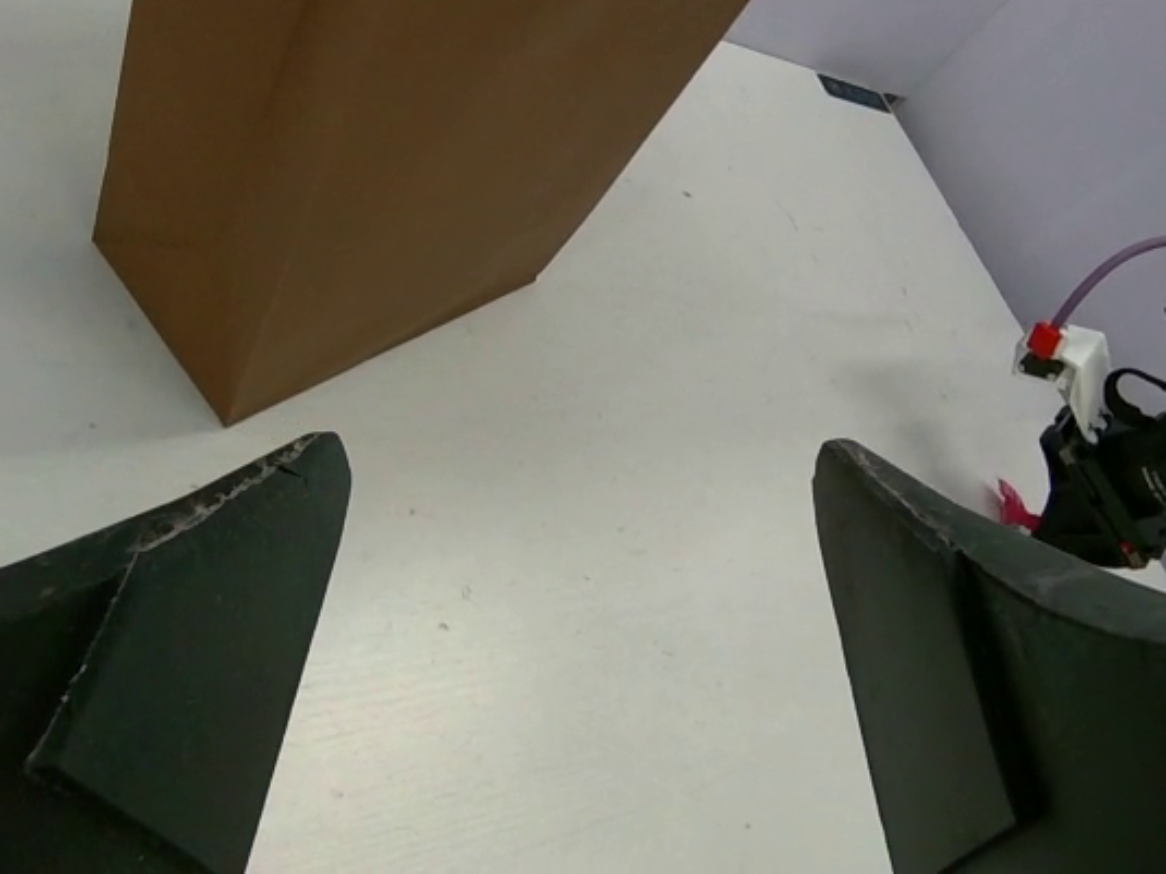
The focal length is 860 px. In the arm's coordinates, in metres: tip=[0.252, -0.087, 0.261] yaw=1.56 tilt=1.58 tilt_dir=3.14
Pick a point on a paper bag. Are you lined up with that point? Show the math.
Paper bag: at (413, 40)
Where the gripper would land if lowered straight down: (251, 771)
Offset right in the image ≈ -0.043 m, ignoring height (the point only appears right of the landing spot because of the viewpoint)
Offset up in the image ≈ 0.150 m
Image right, in the arm's axes = (cos(yaw), sin(yaw)) = (cos(1.56), sin(1.56)) = (0.011, 1.000)
Image up, in the arm's axes = (-sin(yaw), cos(yaw)) = (-1.000, 0.011)
Move = offset right * image right + offset up * image up = -0.043 * (0.011, 1.000) + 0.150 * (-1.000, 0.011) = (-0.150, -0.041) m
New position = tip + move = (0.252, -0.087) + (-0.150, -0.041) = (0.102, -0.128) m
Length of the move = sqrt((-0.150)^2 + (-0.041)^2) = 0.156 m
Lined up (within 0.02 m)? 0.156 >= 0.02, so no
